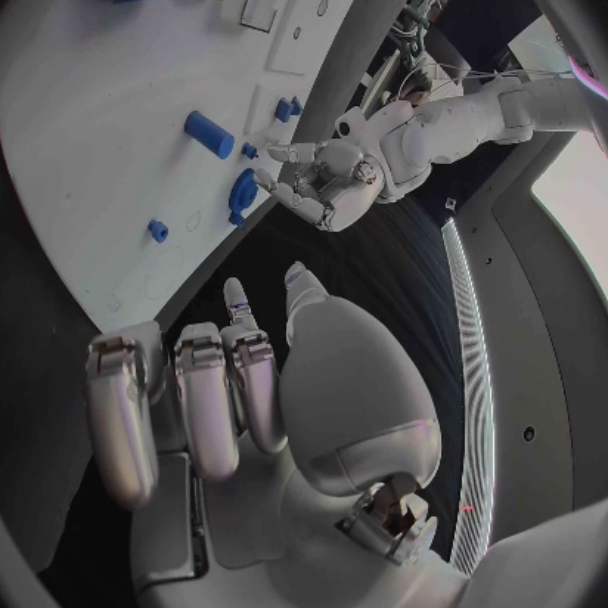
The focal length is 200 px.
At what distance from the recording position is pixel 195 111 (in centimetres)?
10.7

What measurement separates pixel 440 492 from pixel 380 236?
149.5 cm

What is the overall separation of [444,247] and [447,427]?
242.7cm

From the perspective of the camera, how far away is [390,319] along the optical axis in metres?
1.129

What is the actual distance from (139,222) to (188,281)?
6.70 inches

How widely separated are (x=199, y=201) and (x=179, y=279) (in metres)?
0.095

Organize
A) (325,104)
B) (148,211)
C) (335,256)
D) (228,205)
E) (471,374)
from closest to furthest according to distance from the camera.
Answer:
(148,211) → (228,205) → (325,104) → (335,256) → (471,374)

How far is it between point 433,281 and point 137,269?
2.169 metres

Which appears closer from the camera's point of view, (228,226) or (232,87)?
(232,87)

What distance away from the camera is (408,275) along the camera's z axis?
1483 mm

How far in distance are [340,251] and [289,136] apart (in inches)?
33.60

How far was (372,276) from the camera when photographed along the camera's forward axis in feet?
3.962

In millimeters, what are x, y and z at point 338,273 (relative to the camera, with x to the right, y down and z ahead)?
(186, -130, 1051)

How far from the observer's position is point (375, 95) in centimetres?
123.7

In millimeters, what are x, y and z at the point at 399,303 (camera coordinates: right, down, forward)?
(640, -4, 1248)

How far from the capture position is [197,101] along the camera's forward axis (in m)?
0.103

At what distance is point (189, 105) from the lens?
0.328 ft

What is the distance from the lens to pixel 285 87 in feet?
0.649

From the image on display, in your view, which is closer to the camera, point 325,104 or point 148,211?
point 148,211

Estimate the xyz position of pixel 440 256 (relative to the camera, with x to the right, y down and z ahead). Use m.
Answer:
(1.824, -0.511, 2.264)

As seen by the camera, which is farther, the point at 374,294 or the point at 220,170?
the point at 374,294

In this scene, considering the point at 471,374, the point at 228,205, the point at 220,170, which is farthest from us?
the point at 471,374

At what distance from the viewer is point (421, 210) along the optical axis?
8.893 feet
